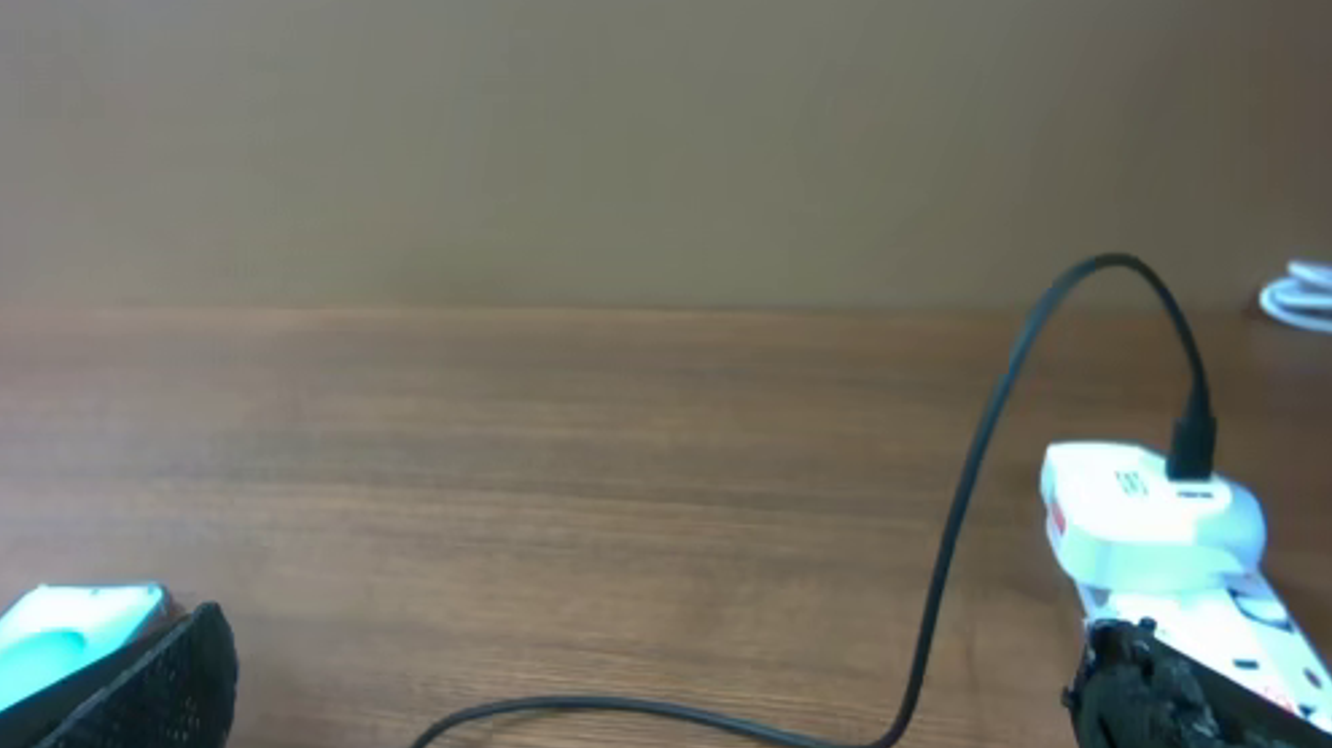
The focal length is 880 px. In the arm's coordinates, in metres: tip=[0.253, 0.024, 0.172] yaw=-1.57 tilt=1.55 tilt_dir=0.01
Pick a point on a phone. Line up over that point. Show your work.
Phone: at (63, 625)
Going straight down, the gripper lands: below the image
Gap right in the image ≈ -0.259 m
Gap up in the image ≈ 0.201 m
Image right, in the arm's axes = (cos(yaw), sin(yaw)) = (cos(-1.57), sin(-1.57)) = (0.001, -1.000)
Image up, in the arm's axes = (-sin(yaw), cos(yaw)) = (1.000, 0.001)
Move = gap right · image right + gap up · image up = -0.259 · (0.001, -1.000) + 0.201 · (1.000, 0.001) = (0.201, 0.259) m
Goal = tip + move = (0.253, 0.024) + (0.201, 0.259) = (0.454, 0.283) m
Length of the move = √(0.201² + 0.259²) = 0.328 m
Lined up before moving (within 0.02 m)? 0.328 ≥ 0.02, so no
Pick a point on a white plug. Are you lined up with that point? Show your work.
White plug: at (1153, 534)
Going straight down, the gripper lands: below the image
Gap right in the image ≈ 0.173 m
Gap up in the image ≈ 0.186 m
Image right, in the arm's axes = (cos(yaw), sin(yaw)) = (cos(-1.57), sin(-1.57)) = (0.001, -1.000)
Image up, in the arm's axes = (-sin(yaw), cos(yaw)) = (1.000, 0.001)
Move = gap right · image right + gap up · image up = 0.173 · (0.001, -1.000) + 0.186 · (1.000, 0.001) = (0.186, -0.173) m
Goal = tip + move = (0.253, 0.024) + (0.186, -0.173) = (0.439, -0.149) m
Length of the move = √(0.186² + (-0.173)²) = 0.254 m
Lined up (within 0.02 m)? 0.254 ≥ 0.02, so no
